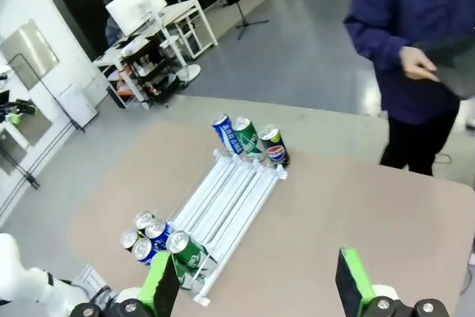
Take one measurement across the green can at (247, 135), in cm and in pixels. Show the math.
True span ≈ 13.3 cm
Edges: (238, 117), (259, 160)
Span in pixels = sqrt((259 - 238)^2 + (160 - 117)^2) = 48 px
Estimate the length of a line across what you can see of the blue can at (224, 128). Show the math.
True span ≈ 12.9 cm
Edges: (217, 115), (239, 153)
Span in pixels = sqrt((239 - 217)^2 + (153 - 115)^2) = 44 px
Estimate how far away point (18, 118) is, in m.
3.028
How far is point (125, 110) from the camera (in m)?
3.486
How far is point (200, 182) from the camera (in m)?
0.856
